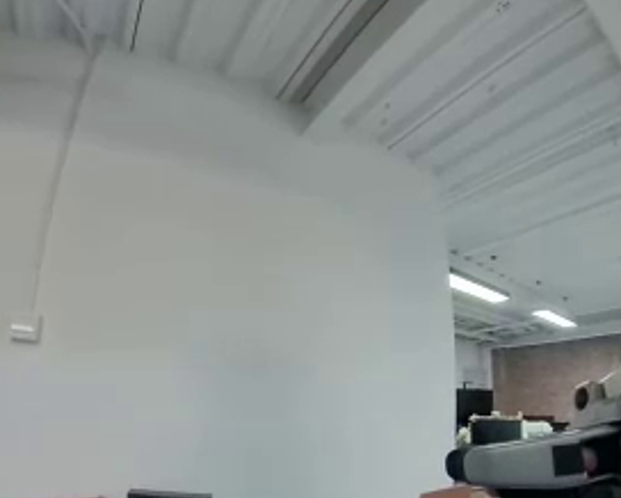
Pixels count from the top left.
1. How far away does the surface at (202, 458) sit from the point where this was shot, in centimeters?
93.4
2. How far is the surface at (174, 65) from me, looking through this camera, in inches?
58.4
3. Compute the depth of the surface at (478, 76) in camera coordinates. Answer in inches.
63.9
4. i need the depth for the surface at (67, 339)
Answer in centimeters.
85.6
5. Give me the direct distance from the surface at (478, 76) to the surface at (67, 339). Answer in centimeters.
203.2
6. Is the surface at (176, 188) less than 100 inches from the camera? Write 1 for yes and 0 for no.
1
